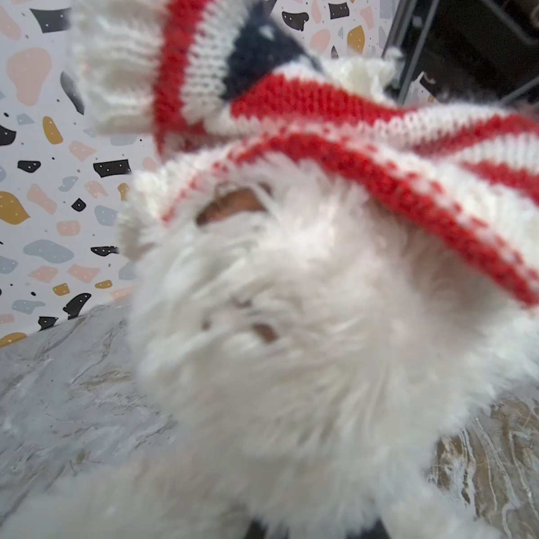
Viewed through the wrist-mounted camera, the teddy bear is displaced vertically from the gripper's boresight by 2.8 inches up.
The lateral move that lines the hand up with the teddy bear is 0.3 inches to the right.
